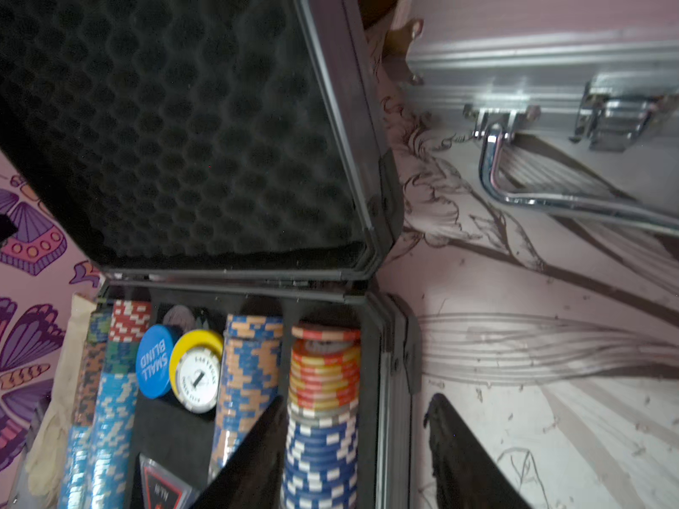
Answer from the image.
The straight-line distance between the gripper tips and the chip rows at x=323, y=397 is 0.04 m.
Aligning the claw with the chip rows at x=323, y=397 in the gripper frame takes 0.02 m to the left and 0.03 m down.
